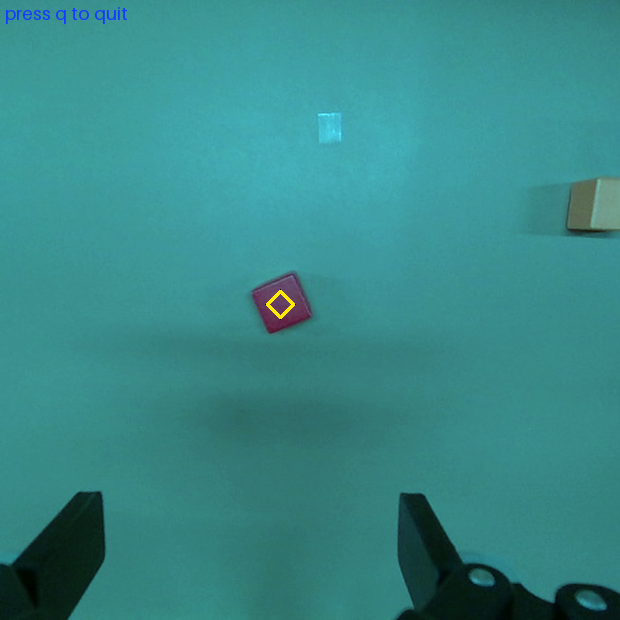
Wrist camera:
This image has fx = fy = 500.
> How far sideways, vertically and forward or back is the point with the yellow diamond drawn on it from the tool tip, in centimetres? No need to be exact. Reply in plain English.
Move the gripper 1 centimeter to the right, 4 centimeters up and 36 centimeters forward.
